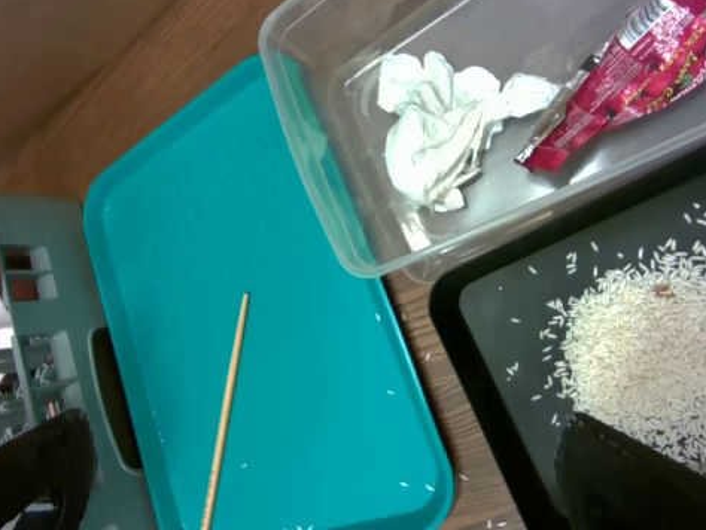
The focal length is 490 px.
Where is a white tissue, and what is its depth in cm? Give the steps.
Location: (452, 106)
Edges: (438, 210), (471, 68)
Apparent size = sqrt((471 - 438)^2 + (210 - 68)^2) = 146 px
True size: about 10.1 cm
Depth = focal length * true size / apparent size = 490 * 10.1 / 146 = 33.9 cm
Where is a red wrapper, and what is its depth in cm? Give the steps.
Location: (682, 33)
Edges: (605, 47), (656, 111)
Apparent size = sqrt((656 - 605)^2 + (111 - 47)^2) = 82 px
True size: about 4.8 cm
Depth = focal length * true size / apparent size = 490 * 4.8 / 82 = 28.7 cm
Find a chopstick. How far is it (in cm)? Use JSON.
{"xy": [243, 314], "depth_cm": 43.7}
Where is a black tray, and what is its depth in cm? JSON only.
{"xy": [630, 219], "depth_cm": 29.5}
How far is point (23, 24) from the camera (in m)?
0.462
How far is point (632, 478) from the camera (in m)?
0.073
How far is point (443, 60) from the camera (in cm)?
34.1
